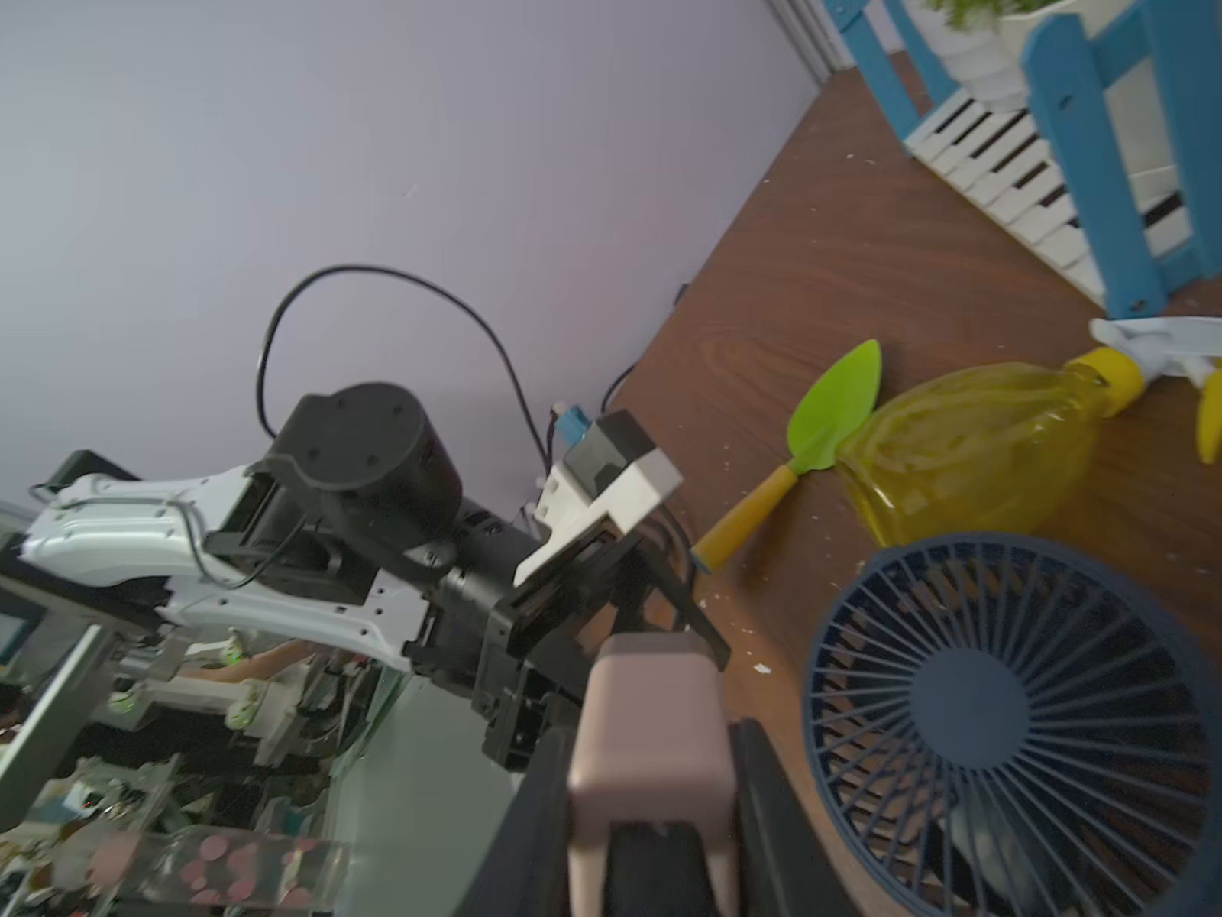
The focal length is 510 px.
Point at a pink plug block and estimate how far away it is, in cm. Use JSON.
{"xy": [645, 738], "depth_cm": 7.6}
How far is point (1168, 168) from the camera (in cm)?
26.6
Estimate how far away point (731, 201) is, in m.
0.70
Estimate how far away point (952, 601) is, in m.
0.20
